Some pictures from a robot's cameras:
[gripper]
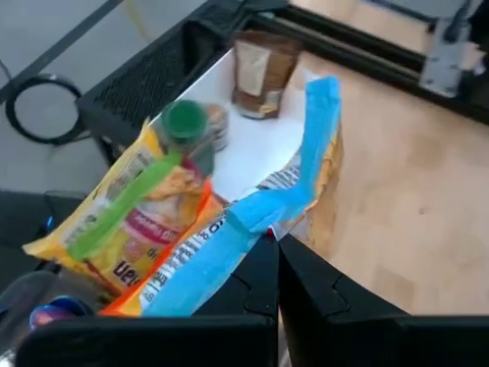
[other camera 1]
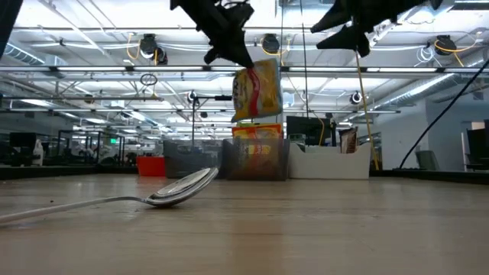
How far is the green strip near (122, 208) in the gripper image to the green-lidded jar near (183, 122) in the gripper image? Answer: 10.3 centimeters
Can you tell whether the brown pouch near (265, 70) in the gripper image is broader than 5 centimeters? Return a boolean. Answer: true
